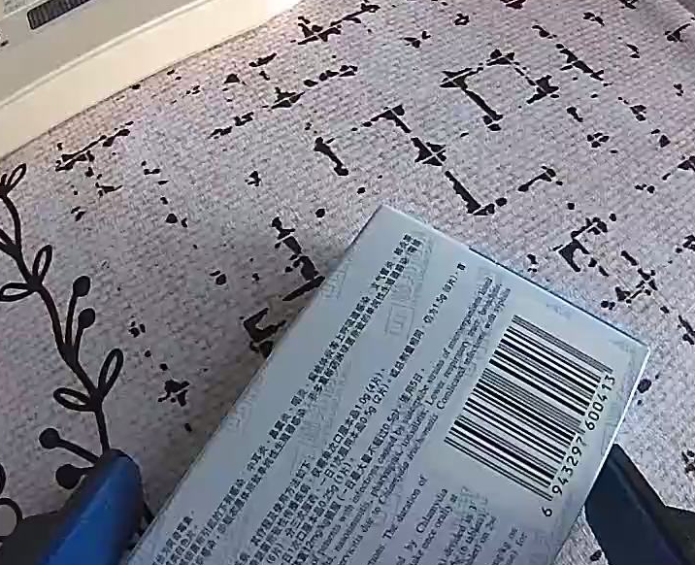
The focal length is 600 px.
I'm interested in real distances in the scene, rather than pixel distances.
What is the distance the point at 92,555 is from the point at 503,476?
0.239ft

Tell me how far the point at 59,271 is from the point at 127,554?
0.255ft

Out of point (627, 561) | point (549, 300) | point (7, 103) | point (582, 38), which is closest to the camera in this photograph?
point (627, 561)

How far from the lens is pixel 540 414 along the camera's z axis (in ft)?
0.333

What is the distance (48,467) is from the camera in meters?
0.122

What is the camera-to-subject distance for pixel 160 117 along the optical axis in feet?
0.545

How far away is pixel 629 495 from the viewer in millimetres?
90

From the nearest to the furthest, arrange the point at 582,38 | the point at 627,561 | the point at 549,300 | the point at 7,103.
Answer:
the point at 627,561 → the point at 549,300 → the point at 7,103 → the point at 582,38

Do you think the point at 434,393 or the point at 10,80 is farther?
the point at 10,80

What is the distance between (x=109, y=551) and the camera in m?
0.095

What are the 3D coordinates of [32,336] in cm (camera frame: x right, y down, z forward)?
(-8.0, 1.3, 13.6)

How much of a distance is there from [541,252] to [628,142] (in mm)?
50

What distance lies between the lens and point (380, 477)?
9.8cm

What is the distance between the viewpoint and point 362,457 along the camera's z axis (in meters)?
0.100

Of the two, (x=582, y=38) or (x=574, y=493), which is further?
(x=582, y=38)

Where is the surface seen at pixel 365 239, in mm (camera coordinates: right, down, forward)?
(4, -9, 119)

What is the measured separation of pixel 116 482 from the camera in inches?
4.04

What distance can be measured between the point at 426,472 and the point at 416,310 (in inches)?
1.20

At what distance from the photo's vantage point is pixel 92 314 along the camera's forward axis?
13.9 cm

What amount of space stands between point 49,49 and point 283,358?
11.4 centimetres

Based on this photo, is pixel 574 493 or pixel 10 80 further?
pixel 10 80

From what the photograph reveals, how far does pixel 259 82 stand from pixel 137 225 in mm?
57

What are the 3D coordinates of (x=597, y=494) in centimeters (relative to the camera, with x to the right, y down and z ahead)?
(4.7, 4.0, 10.2)
